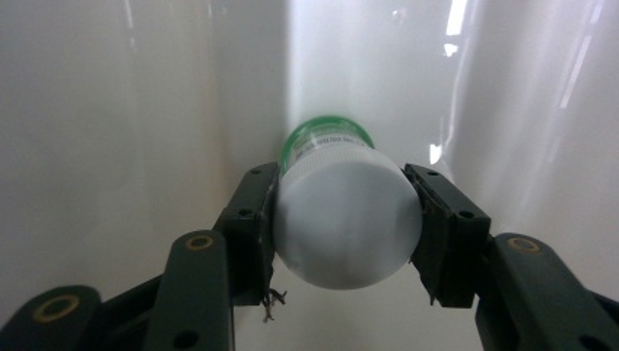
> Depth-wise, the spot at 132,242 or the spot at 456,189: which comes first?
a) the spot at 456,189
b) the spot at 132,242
a
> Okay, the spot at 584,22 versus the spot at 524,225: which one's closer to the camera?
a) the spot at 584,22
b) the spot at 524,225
a
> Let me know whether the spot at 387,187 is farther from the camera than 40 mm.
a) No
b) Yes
b
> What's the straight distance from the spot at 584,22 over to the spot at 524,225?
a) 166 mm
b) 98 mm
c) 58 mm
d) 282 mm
b
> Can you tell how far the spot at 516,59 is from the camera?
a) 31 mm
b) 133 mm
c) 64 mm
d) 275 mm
b
